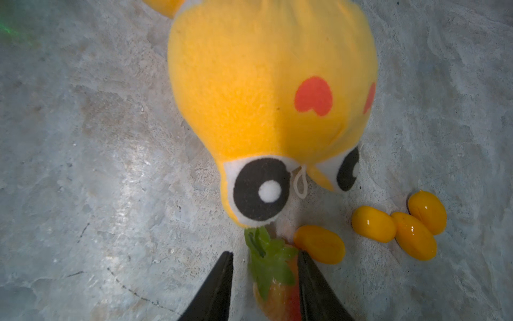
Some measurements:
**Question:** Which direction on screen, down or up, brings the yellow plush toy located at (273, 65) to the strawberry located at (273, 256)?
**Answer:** down

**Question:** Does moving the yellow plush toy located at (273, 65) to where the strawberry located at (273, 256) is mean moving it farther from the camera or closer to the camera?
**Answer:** farther

